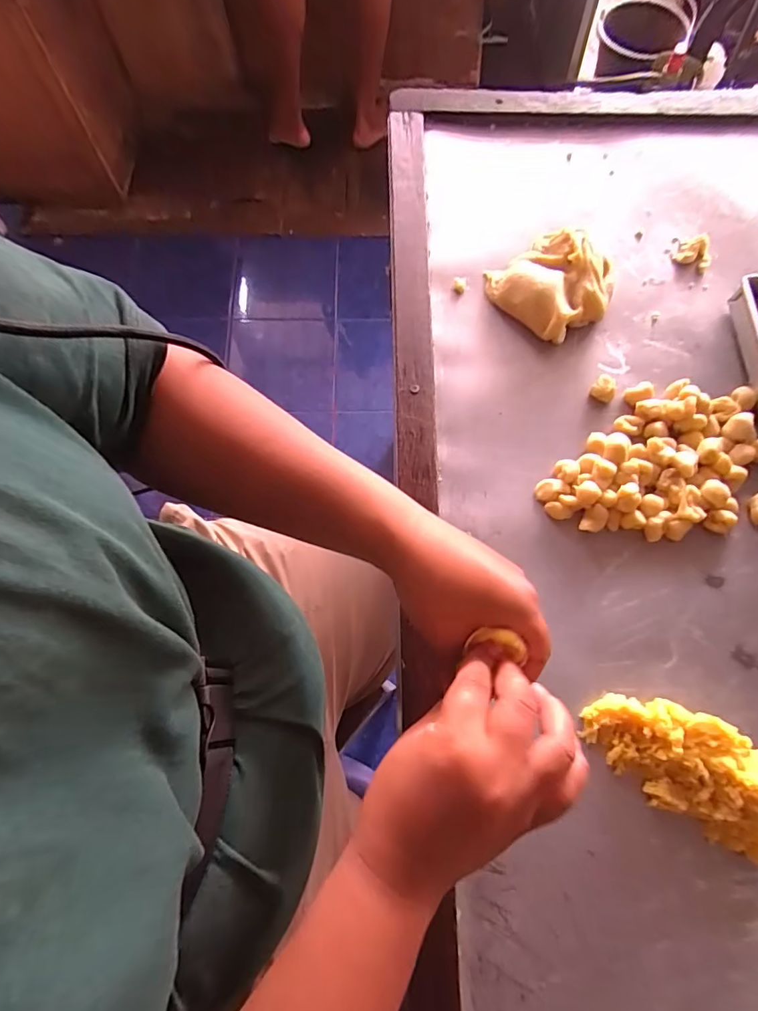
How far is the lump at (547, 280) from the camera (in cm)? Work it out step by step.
Edge pixels: (509, 317), (605, 256)
Actual span ~ 11.7 cm
Span in pixels = sqrt((605 - 509)**2 + (317 - 256)**2) = 114 px
Focal length ~ 460 px
Depth = focal length * actual span / span in pixels = 460 * 11.7 / 114 = 47.2 cm
